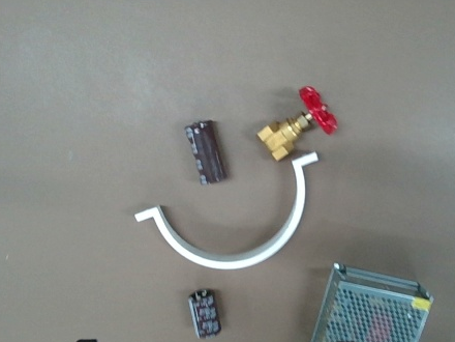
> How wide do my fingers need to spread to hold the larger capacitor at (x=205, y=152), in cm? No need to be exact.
3
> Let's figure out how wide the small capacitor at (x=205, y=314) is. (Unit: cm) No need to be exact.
3
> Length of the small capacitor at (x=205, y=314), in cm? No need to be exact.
5
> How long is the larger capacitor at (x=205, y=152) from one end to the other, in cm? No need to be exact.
6
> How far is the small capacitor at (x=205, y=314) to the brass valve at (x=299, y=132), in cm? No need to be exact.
22
